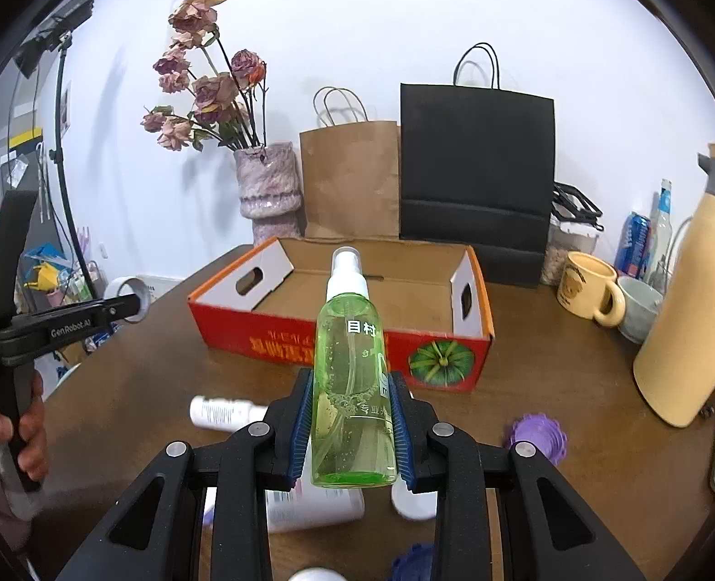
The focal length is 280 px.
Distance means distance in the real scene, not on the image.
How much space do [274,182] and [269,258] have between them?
0.530ft

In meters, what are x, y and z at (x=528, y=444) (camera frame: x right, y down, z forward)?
(0.050, 0.044, 0.061)

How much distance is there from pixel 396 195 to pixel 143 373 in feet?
1.589

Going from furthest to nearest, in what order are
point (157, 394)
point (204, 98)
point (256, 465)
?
1. point (204, 98)
2. point (157, 394)
3. point (256, 465)

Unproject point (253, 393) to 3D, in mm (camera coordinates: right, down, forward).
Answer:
(-105, 103, 255)

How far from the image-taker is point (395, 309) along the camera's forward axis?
378 mm

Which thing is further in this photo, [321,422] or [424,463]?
[321,422]

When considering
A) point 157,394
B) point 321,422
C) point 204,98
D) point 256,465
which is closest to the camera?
point 256,465

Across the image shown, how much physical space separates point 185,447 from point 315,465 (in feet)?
0.143

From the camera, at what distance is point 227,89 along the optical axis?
34.1 cm

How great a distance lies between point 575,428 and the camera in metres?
0.182

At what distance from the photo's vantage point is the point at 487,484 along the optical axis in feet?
0.193

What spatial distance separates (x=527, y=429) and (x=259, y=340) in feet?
0.886

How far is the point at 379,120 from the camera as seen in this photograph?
475 mm

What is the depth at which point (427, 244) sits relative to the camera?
0.410 m

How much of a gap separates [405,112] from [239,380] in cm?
43.7

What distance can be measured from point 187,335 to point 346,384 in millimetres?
346

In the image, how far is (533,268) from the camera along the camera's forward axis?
40.4 centimetres

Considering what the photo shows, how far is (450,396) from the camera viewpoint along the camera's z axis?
242 mm

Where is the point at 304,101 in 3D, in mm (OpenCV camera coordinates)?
(-110, -403, 491)

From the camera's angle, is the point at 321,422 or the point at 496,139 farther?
the point at 496,139

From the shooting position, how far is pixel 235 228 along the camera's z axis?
70.1cm
